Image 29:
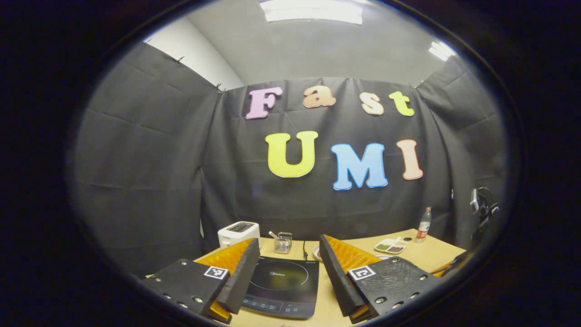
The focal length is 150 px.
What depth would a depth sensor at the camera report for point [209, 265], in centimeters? It's 7.5 centimetres away.
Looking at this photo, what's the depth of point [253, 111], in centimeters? It's roughly 110.0 centimetres from the lens.
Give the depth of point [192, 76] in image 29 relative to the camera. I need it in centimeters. It's 87.6 centimetres away.
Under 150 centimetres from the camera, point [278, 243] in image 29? Yes.
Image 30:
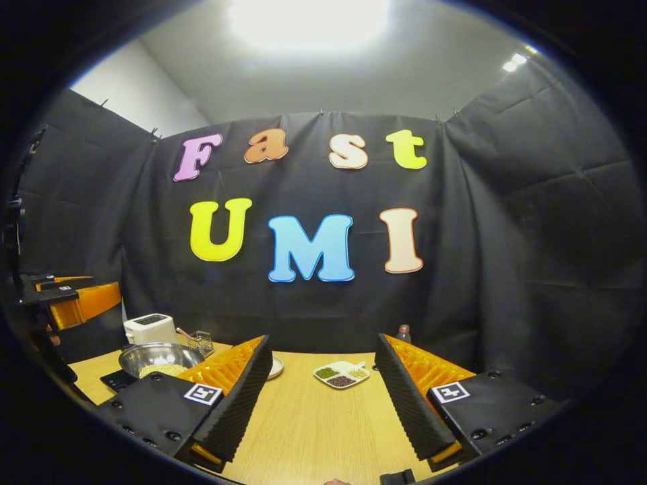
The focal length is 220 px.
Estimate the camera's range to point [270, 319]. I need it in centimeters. Looks like 86.6 centimetres.
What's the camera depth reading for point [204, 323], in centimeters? 86.2 centimetres.
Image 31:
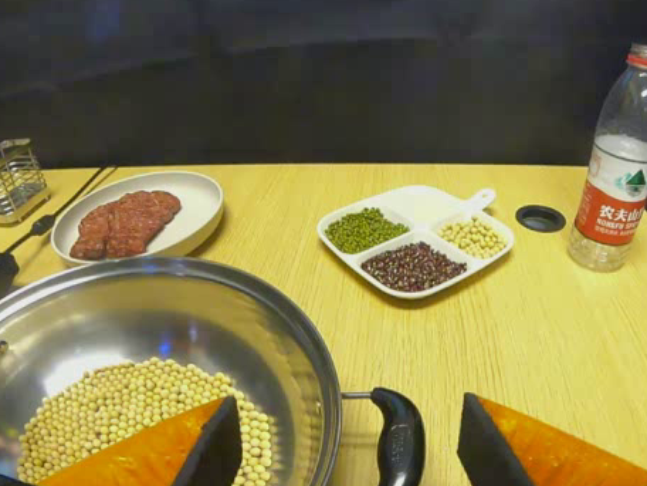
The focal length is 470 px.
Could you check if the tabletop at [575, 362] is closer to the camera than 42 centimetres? Yes.
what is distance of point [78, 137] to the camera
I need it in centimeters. It's about 70.6 centimetres away.
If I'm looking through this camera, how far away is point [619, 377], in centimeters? About 27.0 centimetres from the camera.
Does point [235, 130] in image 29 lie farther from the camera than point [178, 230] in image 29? Yes.
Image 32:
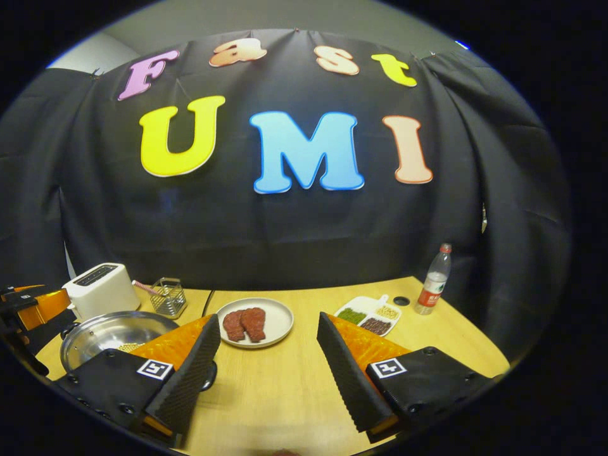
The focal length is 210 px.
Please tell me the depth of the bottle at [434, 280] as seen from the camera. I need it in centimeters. Roughly 45.3 centimetres from the viewpoint.
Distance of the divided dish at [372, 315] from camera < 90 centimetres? Yes.
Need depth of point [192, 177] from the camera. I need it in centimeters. 57.9 centimetres or so.
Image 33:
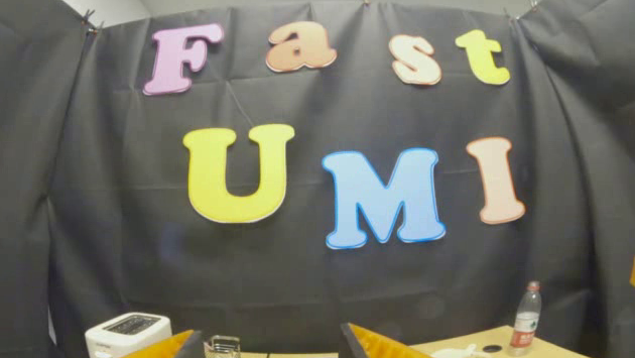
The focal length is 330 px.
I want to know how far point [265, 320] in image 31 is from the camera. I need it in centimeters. It's about 28.0 centimetres away.
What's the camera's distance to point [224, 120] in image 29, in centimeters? Depth: 111.9 centimetres.
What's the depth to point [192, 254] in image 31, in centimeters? That's 46.7 centimetres.
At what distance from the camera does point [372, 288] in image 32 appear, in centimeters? It's 66.4 centimetres away.
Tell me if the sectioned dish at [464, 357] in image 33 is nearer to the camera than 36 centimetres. No.
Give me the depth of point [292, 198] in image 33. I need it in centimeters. Depth: 97.4 centimetres.
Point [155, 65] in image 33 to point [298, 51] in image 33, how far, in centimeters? The distance is about 56.9 centimetres.
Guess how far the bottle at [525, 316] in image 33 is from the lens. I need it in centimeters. Looks like 63.2 centimetres.
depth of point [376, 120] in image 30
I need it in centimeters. Roughly 104.4 centimetres.
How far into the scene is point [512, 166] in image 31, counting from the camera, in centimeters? Roughly 59.6 centimetres.
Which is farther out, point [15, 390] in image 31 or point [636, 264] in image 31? Point [636, 264] in image 31 sits farther back.
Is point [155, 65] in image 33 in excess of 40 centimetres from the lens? Yes.
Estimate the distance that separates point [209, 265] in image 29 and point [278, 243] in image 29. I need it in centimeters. Roughly 71.2 centimetres.
